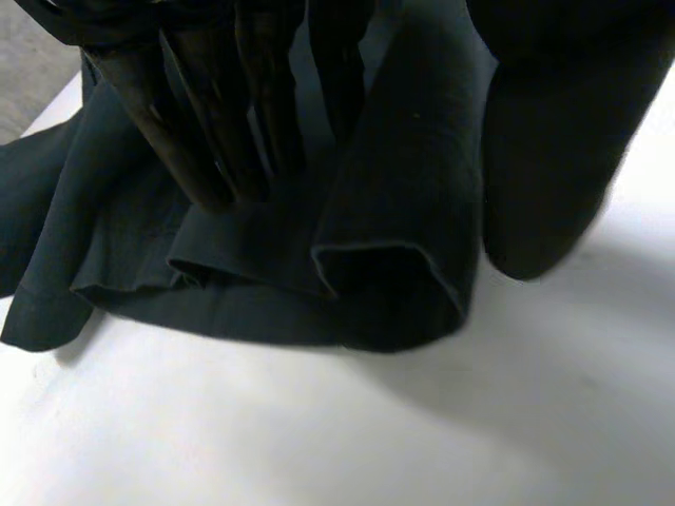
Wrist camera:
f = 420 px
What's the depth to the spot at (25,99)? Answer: 0.617 metres
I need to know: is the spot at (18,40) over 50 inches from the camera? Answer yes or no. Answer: no
